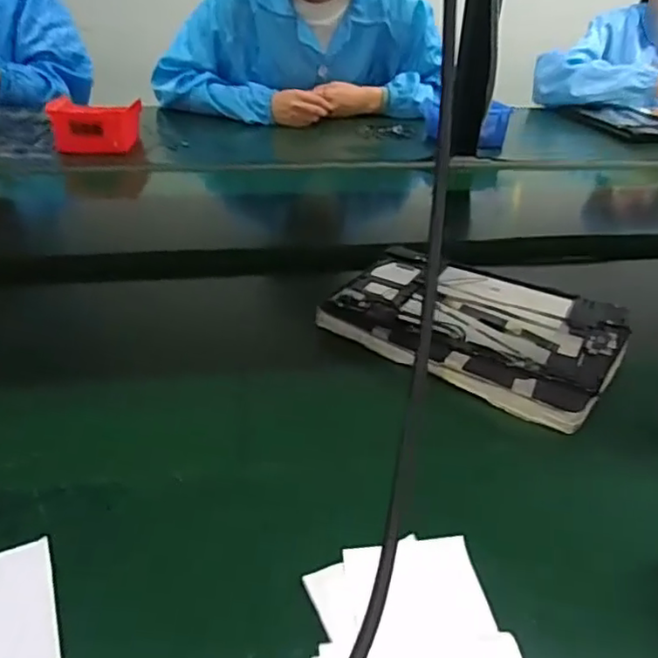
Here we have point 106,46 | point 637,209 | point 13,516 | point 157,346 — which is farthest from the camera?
point 106,46

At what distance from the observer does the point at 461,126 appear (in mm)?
954

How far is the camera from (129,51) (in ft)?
6.77

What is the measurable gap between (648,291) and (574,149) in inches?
28.61

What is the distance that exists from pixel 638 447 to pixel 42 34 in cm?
127.5

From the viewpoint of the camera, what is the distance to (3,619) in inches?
12.11

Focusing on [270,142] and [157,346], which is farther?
[270,142]

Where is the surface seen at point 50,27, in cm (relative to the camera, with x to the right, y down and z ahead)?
(-54.8, -59.3, 120.0)

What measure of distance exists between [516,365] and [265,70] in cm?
91.5

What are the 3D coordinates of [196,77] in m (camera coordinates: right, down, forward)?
(-0.250, -0.476, 1.155)

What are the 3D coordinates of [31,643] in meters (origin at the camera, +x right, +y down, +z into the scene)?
(-0.144, 0.152, 0.296)

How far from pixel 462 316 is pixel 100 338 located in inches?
22.75

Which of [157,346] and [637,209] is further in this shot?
[637,209]

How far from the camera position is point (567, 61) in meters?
1.29

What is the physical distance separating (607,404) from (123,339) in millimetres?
667

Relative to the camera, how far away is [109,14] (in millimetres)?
1989

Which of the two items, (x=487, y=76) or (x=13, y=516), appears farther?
(x=487, y=76)

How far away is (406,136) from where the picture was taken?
111.3 centimetres

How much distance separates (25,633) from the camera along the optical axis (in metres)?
0.30

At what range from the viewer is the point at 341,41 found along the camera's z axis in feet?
3.68

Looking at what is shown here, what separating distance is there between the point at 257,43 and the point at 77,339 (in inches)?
25.32

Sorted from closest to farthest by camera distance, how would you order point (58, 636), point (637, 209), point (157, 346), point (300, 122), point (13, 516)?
point (58, 636), point (13, 516), point (157, 346), point (300, 122), point (637, 209)

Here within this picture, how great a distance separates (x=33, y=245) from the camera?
4.772 ft
